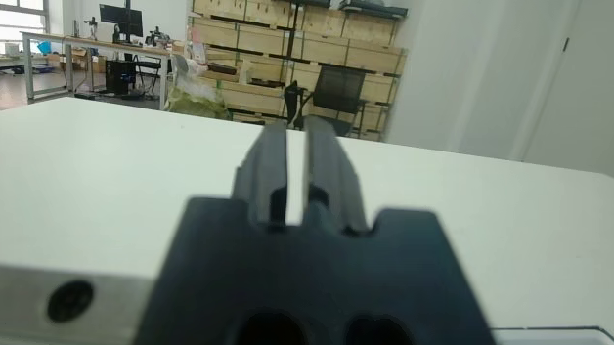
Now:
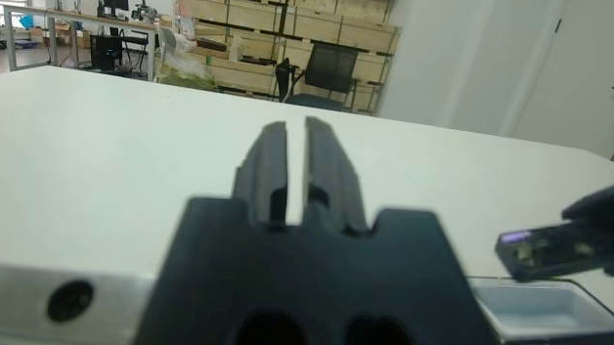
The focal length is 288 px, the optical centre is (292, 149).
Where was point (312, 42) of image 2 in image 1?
[319, 65]
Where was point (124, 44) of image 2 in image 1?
[138, 68]
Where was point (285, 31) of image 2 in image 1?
[294, 55]
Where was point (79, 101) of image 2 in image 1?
[95, 133]
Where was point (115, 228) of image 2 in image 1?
[130, 273]
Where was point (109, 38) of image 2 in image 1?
[123, 63]
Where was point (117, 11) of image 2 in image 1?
[132, 37]
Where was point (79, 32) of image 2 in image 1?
[95, 58]
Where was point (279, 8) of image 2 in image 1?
[287, 32]
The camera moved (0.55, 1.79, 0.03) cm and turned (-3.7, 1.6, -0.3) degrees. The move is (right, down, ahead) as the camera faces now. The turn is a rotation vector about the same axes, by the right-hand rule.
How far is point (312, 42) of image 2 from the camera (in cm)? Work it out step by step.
Match in image 1: (319, 65)
Lens distortion: small
Corrected for the turn = (319, 65) rotated by (3.7, -1.6, 0.3) degrees = (312, 45)
Parallax in y = 45 - 42 = 3 px, too small to triangulate
Depth by eye ≈ 263.5 cm
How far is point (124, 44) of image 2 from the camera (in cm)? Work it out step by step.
Match in image 1: (138, 68)
Lens distortion: small
Corrected for the turn = (138, 68) rotated by (3.7, -1.6, 0.3) degrees = (125, 45)
Parallax in x = 125 - 124 = 1 px, too small to triangulate
Depth by eye ≈ 330.1 cm
